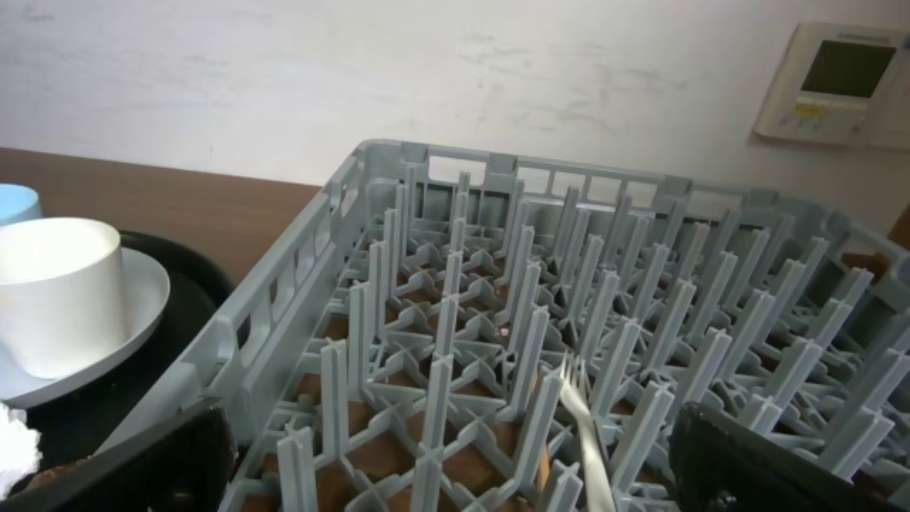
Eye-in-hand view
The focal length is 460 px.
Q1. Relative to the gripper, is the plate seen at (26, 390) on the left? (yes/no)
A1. Yes.

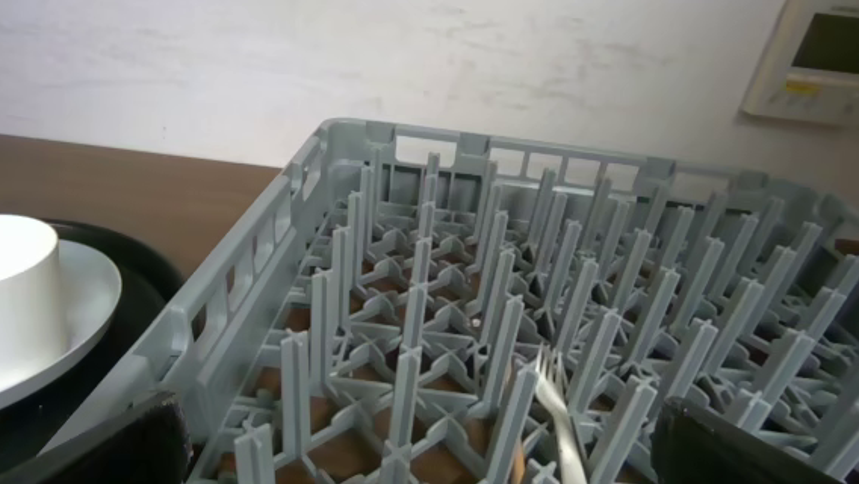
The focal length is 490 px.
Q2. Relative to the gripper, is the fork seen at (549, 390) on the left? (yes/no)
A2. No.

